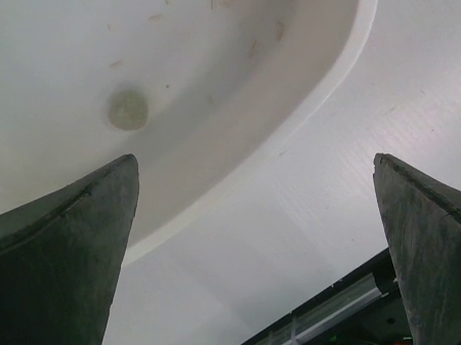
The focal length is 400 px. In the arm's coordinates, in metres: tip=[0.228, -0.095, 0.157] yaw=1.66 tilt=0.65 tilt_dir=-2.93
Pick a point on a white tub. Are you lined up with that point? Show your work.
White tub: at (51, 16)
Where the gripper would land if it went straight down: (268, 122)
Gap right in the picture: about -0.163 m
Gap up in the picture: about 0.057 m
Picture right, in the arm's axes = (cos(yaw), sin(yaw)) = (cos(1.66), sin(1.66)) = (-0.089, 0.996)
Picture up, in the arm's axes = (-sin(yaw), cos(yaw)) = (-0.996, -0.089)
Move = gap right * picture right + gap up * picture up = -0.163 * (-0.089, 0.996) + 0.057 * (-0.996, -0.089) = (-0.042, -0.167) m
New position = tip + move = (0.228, -0.095) + (-0.042, -0.167) = (0.186, -0.262) m
Distance to move = sqrt((-0.042)^2 + (-0.167)^2) = 0.172 m
Lined up (within 0.02 m)? 0.172 >= 0.02, so no
